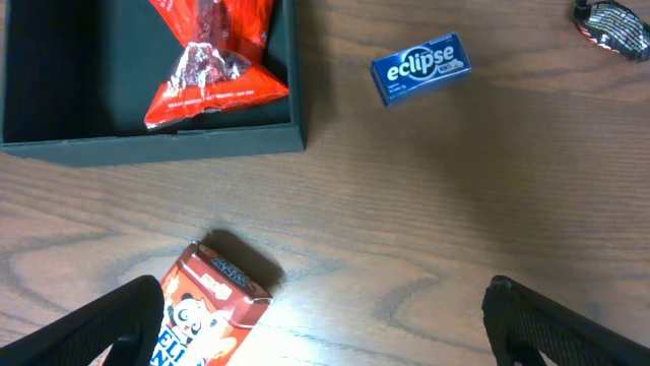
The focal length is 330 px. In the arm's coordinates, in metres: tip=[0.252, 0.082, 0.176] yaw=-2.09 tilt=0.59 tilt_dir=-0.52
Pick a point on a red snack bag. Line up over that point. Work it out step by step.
Red snack bag: at (215, 82)
Where the gripper would land: (322, 258)
Offset right in the image: about -0.079 m
Offset up in the image: about 0.130 m
Image right, in the arm's axes = (cos(yaw), sin(yaw)) = (cos(-2.09), sin(-2.09)) = (-0.496, -0.868)
Image up, in the arm's axes = (-sin(yaw), cos(yaw)) = (0.868, -0.496)
Move = offset right * image right + offset up * image up = -0.079 * (-0.496, -0.868) + 0.130 * (0.868, -0.496) = (0.152, 0.004) m
Goal = tip + move = (0.252, 0.082) + (0.152, 0.004) = (0.404, 0.086) m
Length of the move = sqrt(0.152^2 + 0.004^2) = 0.152 m
Lined up before moving (within 0.02 m)? 0.152 >= 0.02, so no
